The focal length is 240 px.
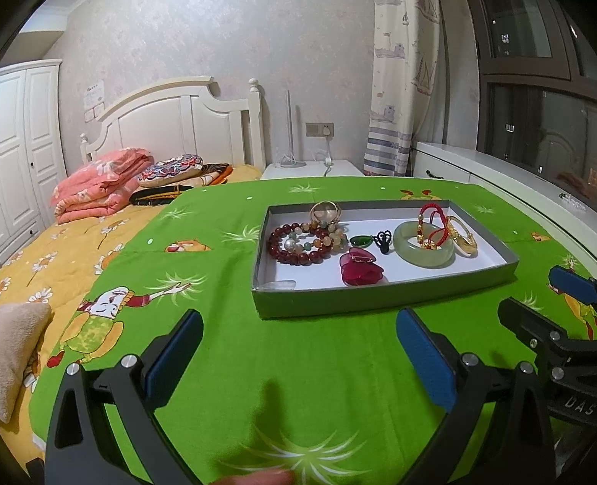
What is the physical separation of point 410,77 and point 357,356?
1.024m

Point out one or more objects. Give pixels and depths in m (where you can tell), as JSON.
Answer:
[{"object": "red cord bracelet", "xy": [432, 223]}, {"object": "small green pendant", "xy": [359, 242]}, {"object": "dark red bead bracelet", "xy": [297, 246]}, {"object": "pale jade bangle", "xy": [422, 250]}, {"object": "gold ring", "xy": [325, 212]}, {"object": "white headboard", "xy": [178, 123], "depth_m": 1.252}]

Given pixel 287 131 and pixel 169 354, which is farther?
pixel 287 131

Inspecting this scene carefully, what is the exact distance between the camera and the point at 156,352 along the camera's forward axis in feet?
0.235

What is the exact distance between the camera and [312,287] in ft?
0.730

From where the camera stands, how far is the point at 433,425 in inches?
3.88

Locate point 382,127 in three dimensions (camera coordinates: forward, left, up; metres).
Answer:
(1.054, -0.429, 0.592)

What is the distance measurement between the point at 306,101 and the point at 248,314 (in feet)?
4.610

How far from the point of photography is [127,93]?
110.7 centimetres

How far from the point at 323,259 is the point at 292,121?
131.0 cm

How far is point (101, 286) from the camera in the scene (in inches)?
9.00

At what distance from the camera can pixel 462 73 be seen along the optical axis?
70.2cm

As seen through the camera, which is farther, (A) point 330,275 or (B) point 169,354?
(A) point 330,275

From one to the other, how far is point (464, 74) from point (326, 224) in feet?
3.867

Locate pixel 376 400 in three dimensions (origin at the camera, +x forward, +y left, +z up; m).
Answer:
(0.125, -0.051, -0.105)

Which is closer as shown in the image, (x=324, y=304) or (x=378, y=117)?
(x=324, y=304)

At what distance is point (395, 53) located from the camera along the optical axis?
82.9 centimetres

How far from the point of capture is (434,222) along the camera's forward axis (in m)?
0.324
